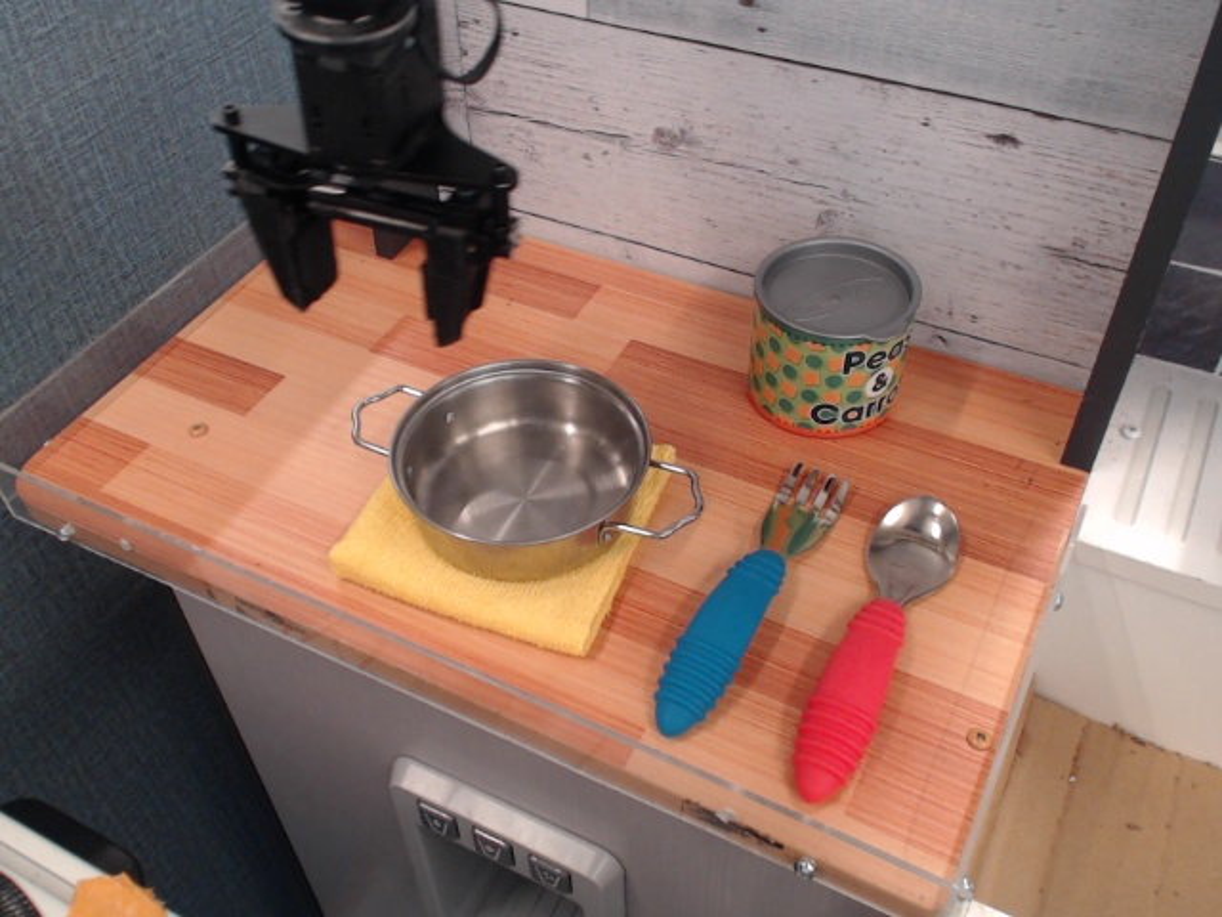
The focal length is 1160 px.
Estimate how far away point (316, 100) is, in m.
0.348
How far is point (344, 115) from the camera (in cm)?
34.9
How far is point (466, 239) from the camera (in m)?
0.366
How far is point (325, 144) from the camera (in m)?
0.358
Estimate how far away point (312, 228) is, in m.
0.404
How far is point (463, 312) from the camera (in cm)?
38.9
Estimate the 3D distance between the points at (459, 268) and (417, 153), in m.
0.038
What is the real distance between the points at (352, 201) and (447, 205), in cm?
3.4
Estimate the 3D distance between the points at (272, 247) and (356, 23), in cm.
9.3
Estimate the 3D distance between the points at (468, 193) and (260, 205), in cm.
6.9
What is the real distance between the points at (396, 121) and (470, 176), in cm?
2.8
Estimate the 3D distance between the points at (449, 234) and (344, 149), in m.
0.040
